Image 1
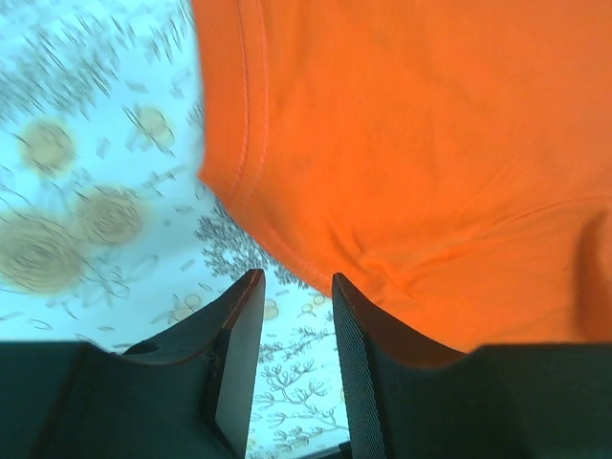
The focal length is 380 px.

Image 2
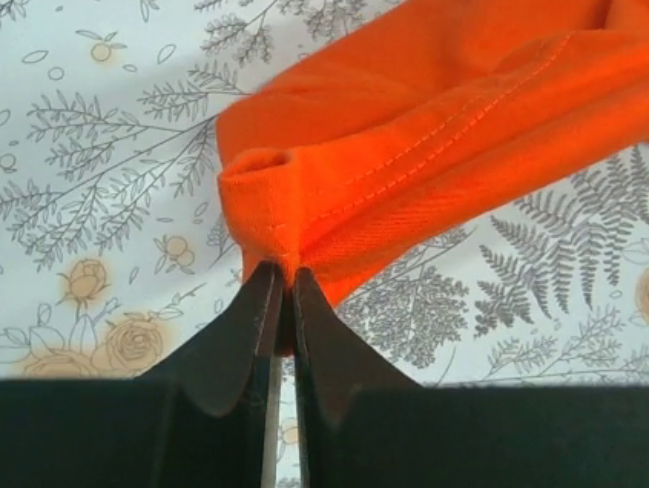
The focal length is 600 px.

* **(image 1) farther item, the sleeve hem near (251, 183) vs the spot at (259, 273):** The sleeve hem near (251, 183).
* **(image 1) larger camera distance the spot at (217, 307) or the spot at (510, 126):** The spot at (510, 126).
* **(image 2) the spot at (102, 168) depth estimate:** 275 mm.
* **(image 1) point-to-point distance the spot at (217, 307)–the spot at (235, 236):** 93 mm.
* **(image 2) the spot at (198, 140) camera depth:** 287 mm.
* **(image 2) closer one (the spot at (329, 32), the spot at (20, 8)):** The spot at (20, 8).
